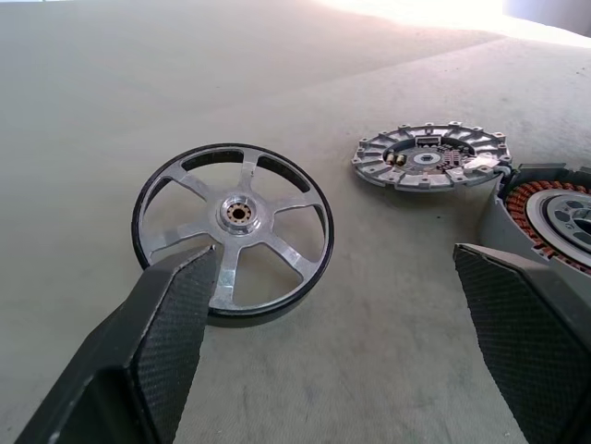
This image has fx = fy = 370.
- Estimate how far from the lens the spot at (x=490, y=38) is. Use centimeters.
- Approximately 46.9cm.
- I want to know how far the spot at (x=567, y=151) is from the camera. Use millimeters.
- It's roughly 263mm from the lens.
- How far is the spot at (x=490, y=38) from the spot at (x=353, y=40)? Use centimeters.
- Just about 19.1cm.
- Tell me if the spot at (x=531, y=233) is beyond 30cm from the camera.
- no
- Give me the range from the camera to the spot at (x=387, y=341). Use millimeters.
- Roughly 152mm from the viewpoint.
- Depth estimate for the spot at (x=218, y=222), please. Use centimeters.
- 15.5cm, roughly.
